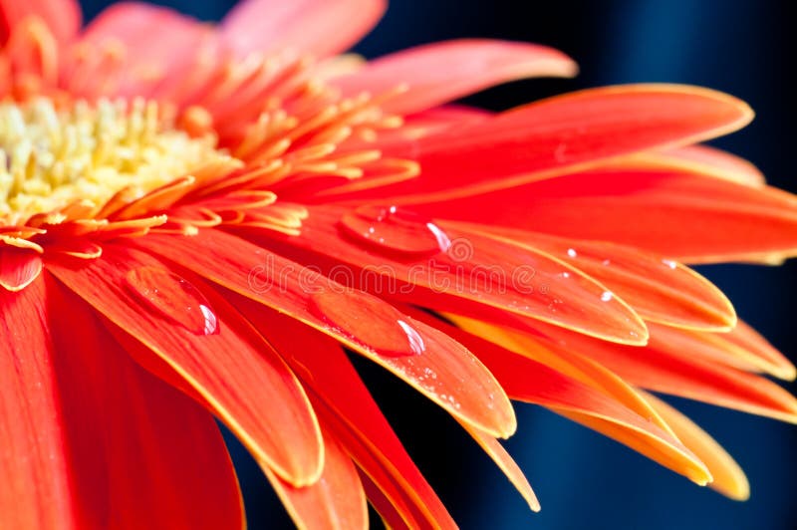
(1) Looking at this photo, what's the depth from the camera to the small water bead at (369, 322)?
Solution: The camera is separated from the small water bead at (369, 322) by 86 mm.
